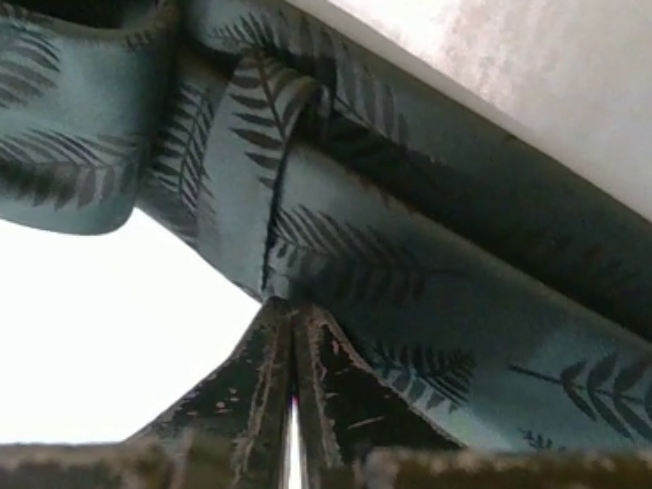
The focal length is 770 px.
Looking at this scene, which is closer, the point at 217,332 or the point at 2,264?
the point at 217,332

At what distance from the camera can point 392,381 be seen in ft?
0.427

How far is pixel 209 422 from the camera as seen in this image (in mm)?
86

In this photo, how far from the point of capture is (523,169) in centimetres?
10.5

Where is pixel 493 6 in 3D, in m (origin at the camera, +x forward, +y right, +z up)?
(0.100, 0.022, 0.031)

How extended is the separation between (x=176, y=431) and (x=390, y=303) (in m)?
0.048

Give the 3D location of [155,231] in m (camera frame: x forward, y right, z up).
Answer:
(0.172, -0.039, 0.003)

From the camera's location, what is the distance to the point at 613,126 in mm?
99

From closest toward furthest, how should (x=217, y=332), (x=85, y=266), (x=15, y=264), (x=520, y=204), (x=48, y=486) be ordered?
(x=48, y=486), (x=520, y=204), (x=217, y=332), (x=85, y=266), (x=15, y=264)

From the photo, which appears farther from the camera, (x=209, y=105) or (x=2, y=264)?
(x=2, y=264)

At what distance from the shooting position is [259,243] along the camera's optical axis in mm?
131

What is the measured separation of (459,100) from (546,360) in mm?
39

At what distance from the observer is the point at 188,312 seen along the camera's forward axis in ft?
0.593

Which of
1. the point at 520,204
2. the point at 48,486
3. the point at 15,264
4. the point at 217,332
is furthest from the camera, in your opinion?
the point at 15,264

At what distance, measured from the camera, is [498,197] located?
0.108m

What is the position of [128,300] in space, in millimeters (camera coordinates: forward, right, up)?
(194, -51, -14)

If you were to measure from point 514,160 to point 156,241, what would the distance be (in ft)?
0.310

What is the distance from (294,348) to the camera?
0.371ft

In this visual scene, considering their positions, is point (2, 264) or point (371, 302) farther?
point (2, 264)

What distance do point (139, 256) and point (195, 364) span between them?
1.23 inches

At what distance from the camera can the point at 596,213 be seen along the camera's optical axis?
0.102 metres

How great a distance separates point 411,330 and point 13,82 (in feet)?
0.241

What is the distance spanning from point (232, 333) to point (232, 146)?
6.4cm
